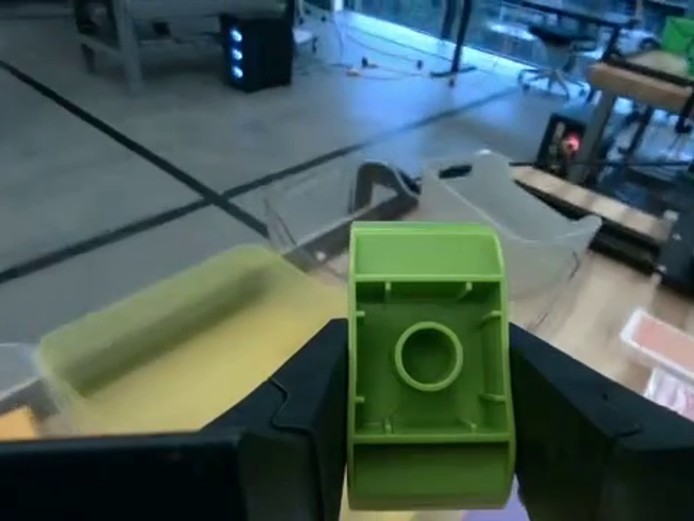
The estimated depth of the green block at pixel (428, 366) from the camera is 0.09 m.
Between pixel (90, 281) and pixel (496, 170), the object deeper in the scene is pixel (90, 281).
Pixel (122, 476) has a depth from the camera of 0.04 m.
